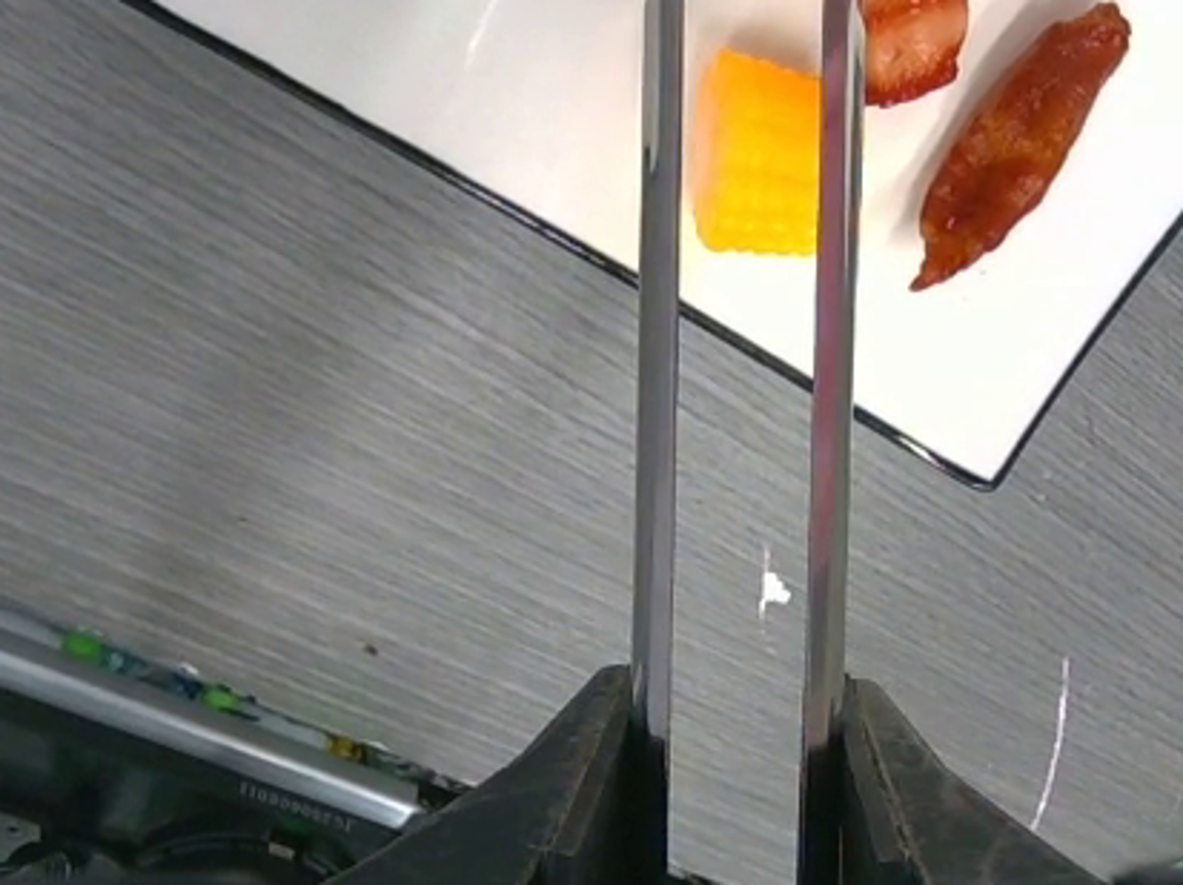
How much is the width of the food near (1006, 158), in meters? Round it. 0.02
